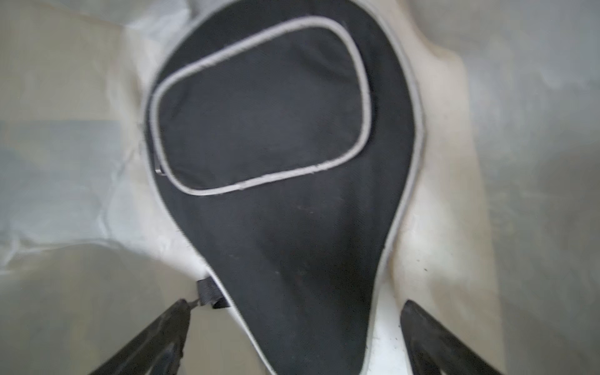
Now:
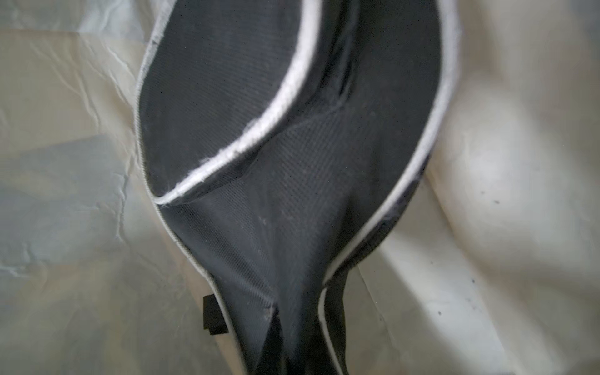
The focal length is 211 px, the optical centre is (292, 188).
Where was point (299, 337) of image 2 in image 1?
moved
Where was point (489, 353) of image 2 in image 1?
hidden
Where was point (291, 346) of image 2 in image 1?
moved
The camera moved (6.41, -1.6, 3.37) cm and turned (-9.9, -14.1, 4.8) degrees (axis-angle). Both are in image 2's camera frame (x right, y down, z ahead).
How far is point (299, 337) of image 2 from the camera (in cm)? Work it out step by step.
Same point in image 1: it moved, so can't triangulate
Depth ≈ 6.7 cm
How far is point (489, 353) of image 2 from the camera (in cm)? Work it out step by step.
Same point in image 1: hidden, so can't triangulate
Depth ≈ 15.4 cm
